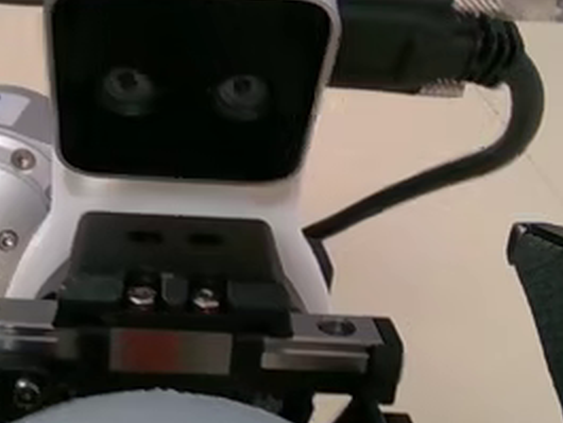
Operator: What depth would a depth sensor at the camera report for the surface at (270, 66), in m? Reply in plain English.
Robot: The z-distance from the camera to the surface at (270, 66) is 0.126 m.
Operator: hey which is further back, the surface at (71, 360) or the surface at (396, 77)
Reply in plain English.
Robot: Of the surface at (71, 360) and the surface at (396, 77), the one sitting further away is the surface at (396, 77).
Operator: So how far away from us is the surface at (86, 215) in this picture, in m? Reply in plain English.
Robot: Relative to the camera, the surface at (86, 215) sits at a depth of 0.147 m.
